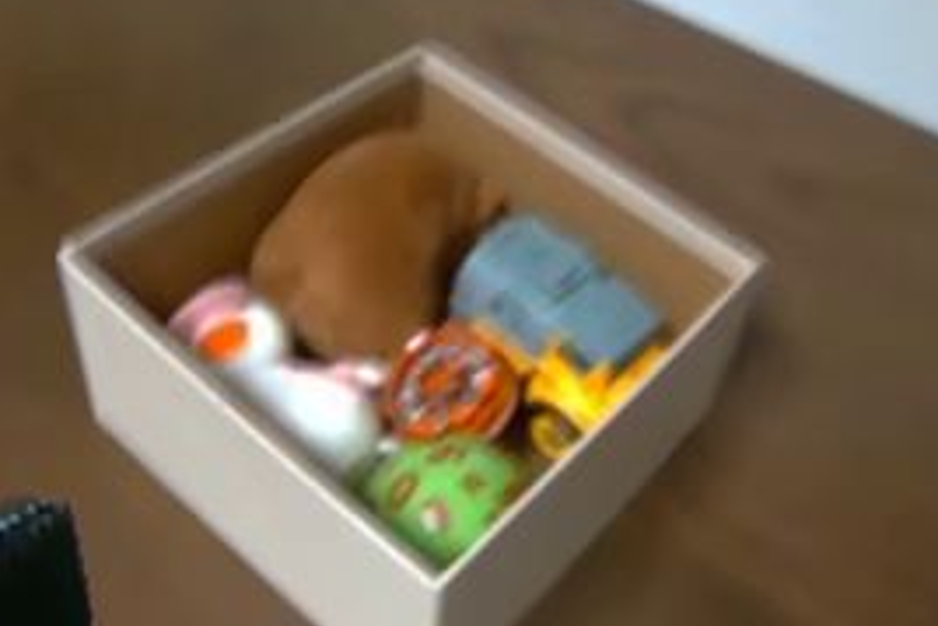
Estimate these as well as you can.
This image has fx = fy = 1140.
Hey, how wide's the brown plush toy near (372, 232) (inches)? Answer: Approximately 2.9 in.
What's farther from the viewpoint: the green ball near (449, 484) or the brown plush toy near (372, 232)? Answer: The brown plush toy.
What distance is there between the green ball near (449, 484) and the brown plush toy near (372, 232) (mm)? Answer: Approximately 114 mm.
